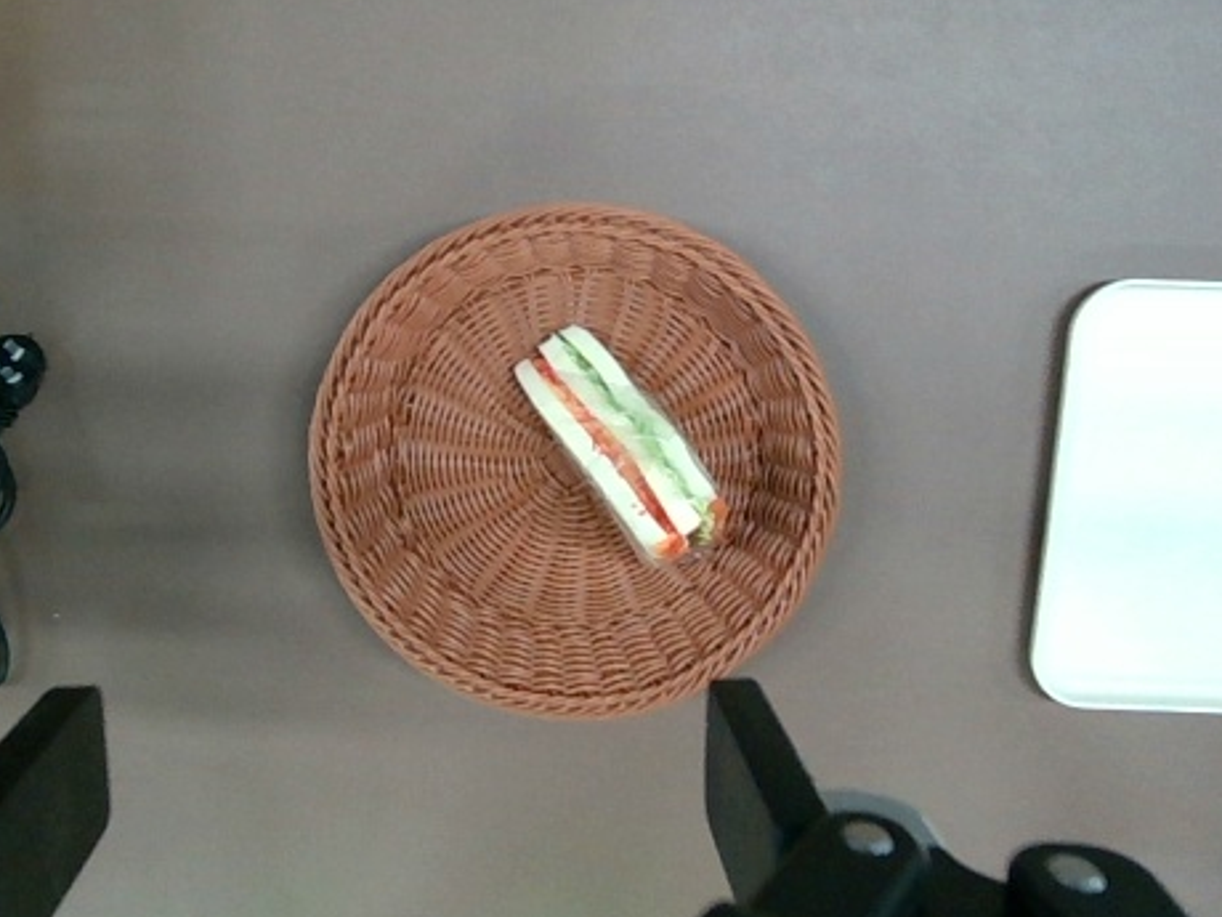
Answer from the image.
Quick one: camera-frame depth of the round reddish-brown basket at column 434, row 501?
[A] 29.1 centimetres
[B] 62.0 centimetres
B
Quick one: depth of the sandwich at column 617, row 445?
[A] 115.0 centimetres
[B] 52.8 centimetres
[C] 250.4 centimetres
B
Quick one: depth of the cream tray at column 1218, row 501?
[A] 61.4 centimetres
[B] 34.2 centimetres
A
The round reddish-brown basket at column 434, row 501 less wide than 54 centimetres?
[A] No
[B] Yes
B
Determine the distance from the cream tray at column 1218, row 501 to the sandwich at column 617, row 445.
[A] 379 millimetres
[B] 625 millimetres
A
